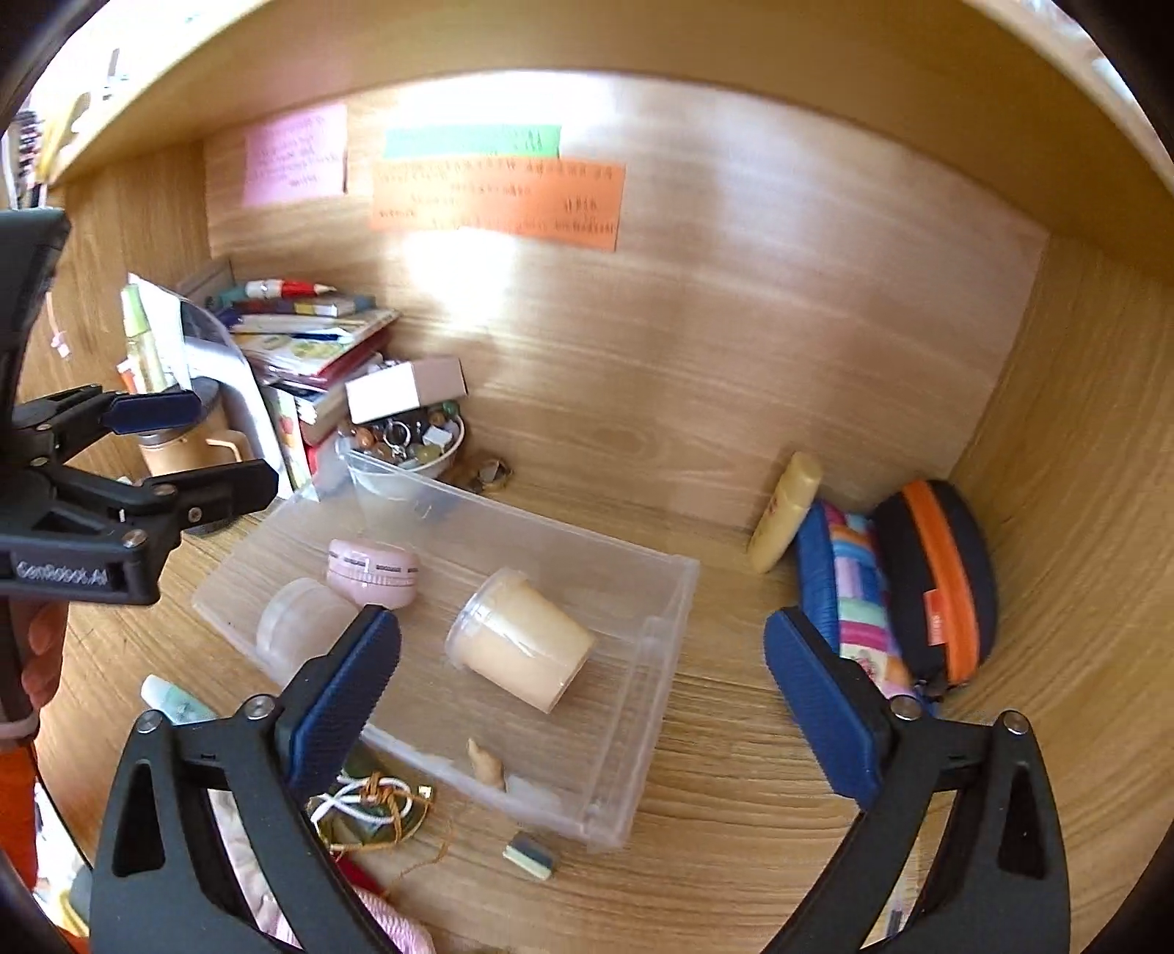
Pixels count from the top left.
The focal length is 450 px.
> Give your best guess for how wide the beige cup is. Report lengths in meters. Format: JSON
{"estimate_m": 0.067}
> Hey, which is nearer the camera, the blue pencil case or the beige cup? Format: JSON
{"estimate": "beige cup"}
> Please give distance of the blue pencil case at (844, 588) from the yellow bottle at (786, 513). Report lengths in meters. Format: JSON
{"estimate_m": 0.074}
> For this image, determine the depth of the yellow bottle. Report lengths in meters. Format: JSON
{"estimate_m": 0.311}
